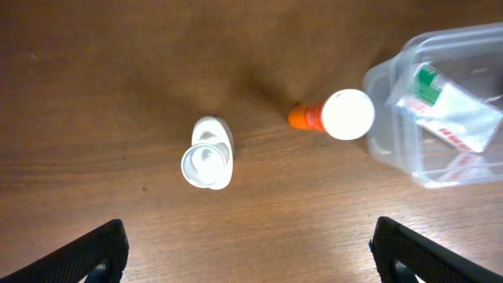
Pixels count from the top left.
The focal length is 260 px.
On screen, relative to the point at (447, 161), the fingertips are lower.
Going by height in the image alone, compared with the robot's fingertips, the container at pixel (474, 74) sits higher.
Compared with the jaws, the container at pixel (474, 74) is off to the right.
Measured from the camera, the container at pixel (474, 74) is 31.5 centimeters away.
